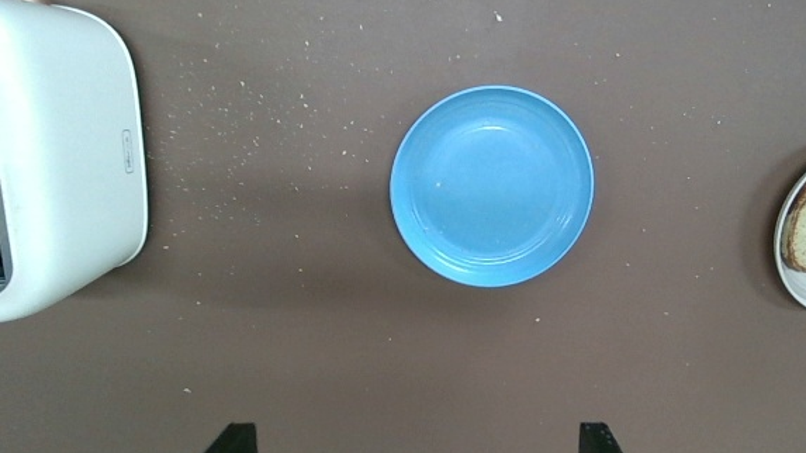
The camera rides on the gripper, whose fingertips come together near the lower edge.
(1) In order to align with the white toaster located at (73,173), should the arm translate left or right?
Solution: left
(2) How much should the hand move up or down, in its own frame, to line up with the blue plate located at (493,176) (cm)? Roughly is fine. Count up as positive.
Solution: 8
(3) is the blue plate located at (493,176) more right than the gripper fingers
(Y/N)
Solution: Y.
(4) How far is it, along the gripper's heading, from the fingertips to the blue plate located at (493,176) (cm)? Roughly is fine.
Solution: 38
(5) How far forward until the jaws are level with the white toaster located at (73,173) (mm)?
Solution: 233
